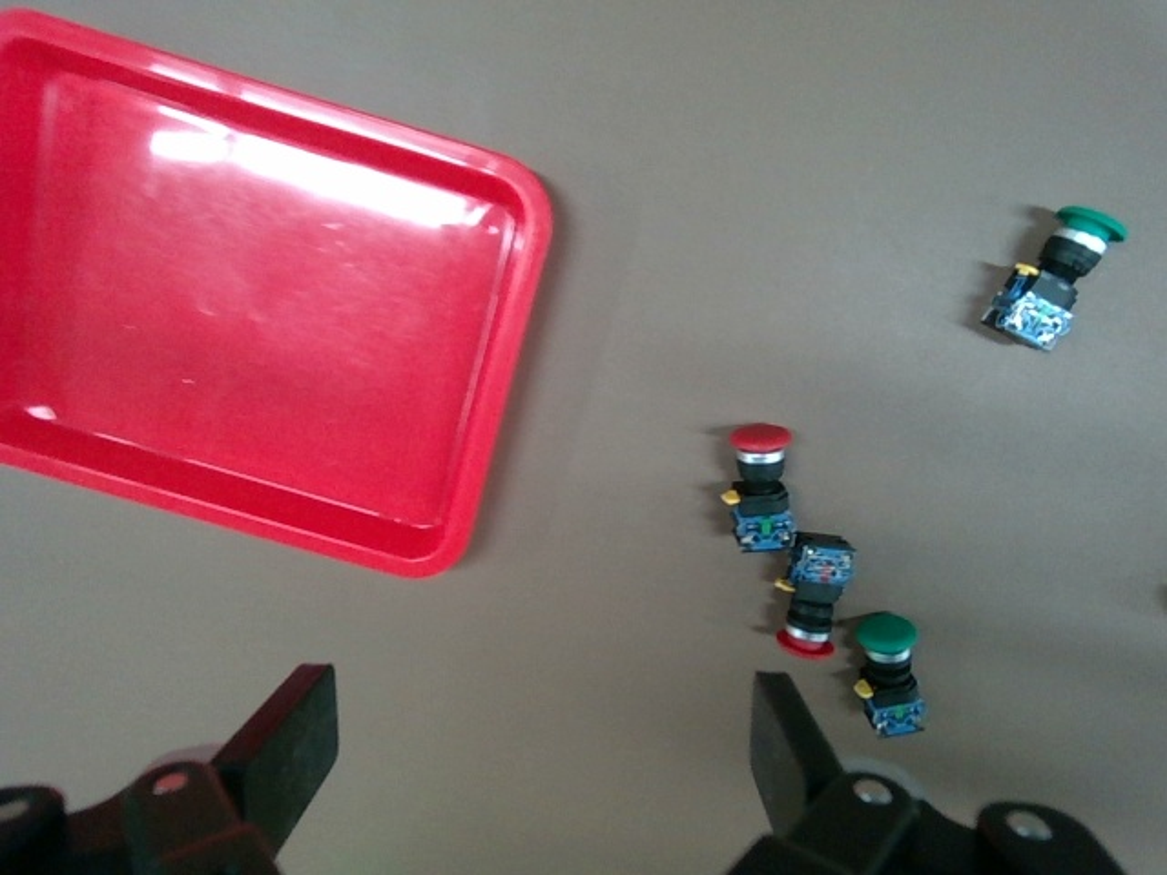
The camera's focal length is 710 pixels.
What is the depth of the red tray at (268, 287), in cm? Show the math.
Physical span ≈ 26.4 cm
Edge pixels: (168, 509), (287, 92)
Apparent span = √((287 − 168)² + (509 − 92)²) = 434 px
Depth = focal length × physical span / apparent span = 710 × 26.4 / 434 = 43.2 cm
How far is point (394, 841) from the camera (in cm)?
54.4
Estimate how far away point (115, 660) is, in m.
0.509
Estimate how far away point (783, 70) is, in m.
0.404
